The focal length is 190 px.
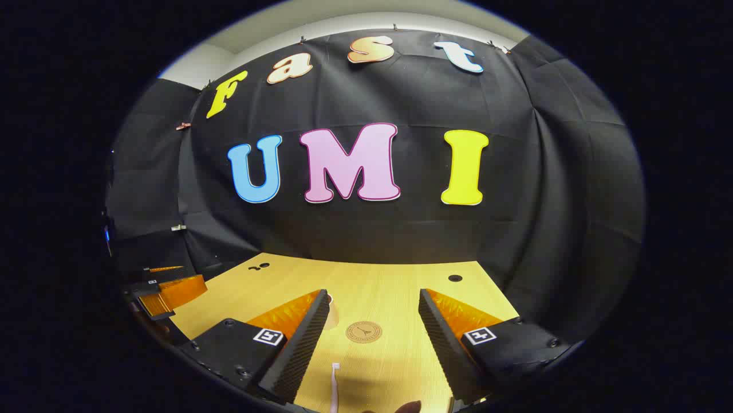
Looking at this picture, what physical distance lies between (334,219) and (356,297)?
33.5 centimetres

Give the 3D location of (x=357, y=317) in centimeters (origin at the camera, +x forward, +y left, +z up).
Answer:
(40.9, 2.9, -31.1)

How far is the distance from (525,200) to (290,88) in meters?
1.064

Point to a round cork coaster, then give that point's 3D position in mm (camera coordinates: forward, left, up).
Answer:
(363, 331), at (351, 11, -320)

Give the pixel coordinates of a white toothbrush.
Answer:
(334, 385)

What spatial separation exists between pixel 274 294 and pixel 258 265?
0.976 feet

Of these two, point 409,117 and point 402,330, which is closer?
point 402,330

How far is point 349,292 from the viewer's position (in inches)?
21.19

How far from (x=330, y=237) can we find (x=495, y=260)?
73.5 centimetres

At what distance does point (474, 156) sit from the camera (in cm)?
53.9

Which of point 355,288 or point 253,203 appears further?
point 253,203

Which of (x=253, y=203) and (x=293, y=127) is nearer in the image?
(x=293, y=127)

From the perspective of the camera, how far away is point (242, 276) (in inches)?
24.10

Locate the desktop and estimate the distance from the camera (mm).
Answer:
[390,281], 594 mm

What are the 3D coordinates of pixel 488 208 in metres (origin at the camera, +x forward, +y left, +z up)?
(0.591, -0.454, 0.015)

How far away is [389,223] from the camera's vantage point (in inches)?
26.39

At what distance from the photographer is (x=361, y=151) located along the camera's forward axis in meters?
0.586

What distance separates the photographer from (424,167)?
58.3 cm

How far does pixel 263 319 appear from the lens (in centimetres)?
8.6

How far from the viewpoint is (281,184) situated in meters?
0.661
